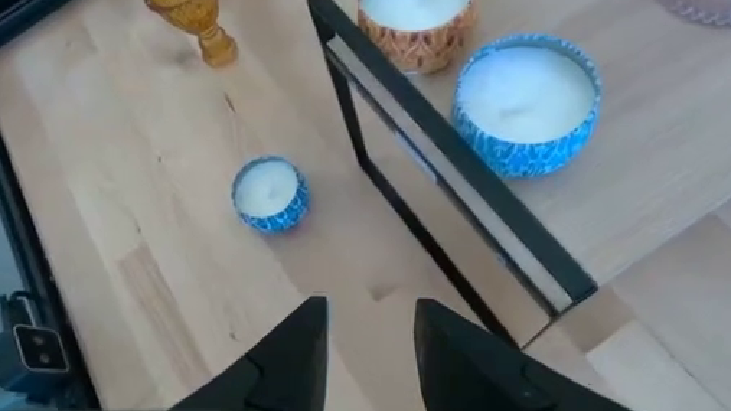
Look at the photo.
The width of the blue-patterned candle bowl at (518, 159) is 6 cm.
